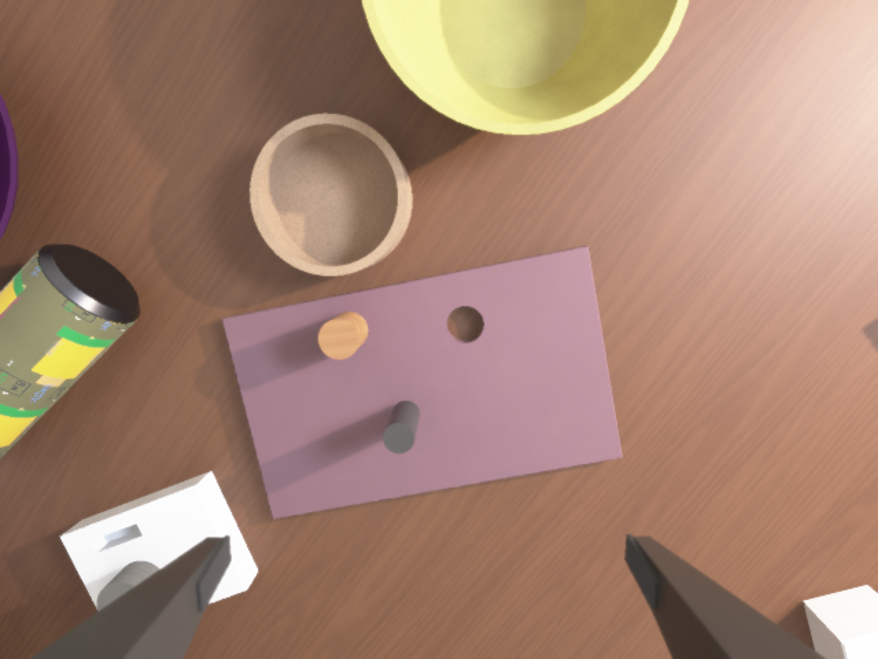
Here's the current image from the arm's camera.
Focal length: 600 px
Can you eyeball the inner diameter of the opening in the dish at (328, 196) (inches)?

2.6

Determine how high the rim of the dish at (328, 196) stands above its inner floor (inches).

1.0

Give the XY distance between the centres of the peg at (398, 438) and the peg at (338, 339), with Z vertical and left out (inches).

2.1

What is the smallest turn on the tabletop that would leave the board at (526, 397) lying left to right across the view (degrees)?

11

